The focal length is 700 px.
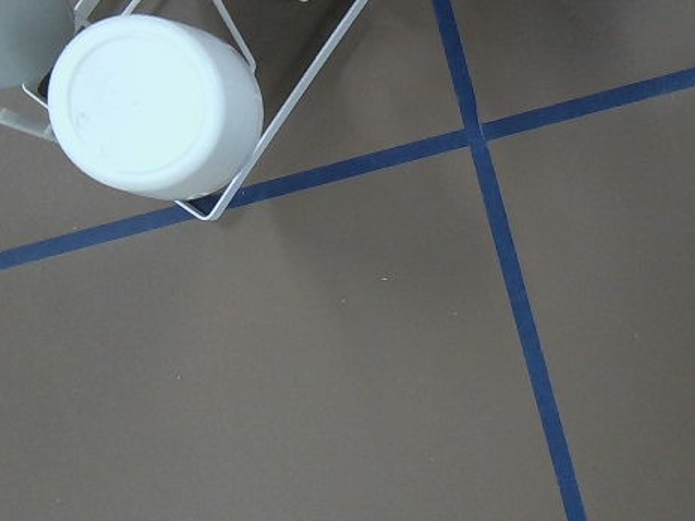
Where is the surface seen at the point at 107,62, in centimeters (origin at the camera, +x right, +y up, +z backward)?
(-7.8, 6.5, -22.5)

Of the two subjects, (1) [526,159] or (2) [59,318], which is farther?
(2) [59,318]

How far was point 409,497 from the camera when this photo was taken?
0.380 m

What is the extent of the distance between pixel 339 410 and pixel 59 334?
163 mm

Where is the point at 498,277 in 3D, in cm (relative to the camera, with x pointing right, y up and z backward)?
(8.1, -0.9, -37.4)

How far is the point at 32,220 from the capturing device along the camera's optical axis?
1.308ft

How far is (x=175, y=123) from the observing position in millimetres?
229

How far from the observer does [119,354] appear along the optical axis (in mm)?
395

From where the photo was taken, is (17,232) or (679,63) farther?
(17,232)

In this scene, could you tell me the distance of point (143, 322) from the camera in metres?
0.393

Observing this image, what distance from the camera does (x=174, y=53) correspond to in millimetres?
226

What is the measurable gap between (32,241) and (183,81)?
21.7 centimetres

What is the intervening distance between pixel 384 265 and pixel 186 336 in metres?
0.116

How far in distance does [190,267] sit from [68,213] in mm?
77

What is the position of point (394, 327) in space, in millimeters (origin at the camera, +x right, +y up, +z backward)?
(26, -36, -379)

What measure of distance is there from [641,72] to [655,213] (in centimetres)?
7.6

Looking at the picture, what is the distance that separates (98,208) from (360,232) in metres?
0.149

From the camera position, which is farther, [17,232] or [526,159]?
[17,232]

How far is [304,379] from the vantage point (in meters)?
0.385

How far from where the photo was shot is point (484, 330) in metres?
0.375

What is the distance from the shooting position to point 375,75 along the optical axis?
1.242 feet
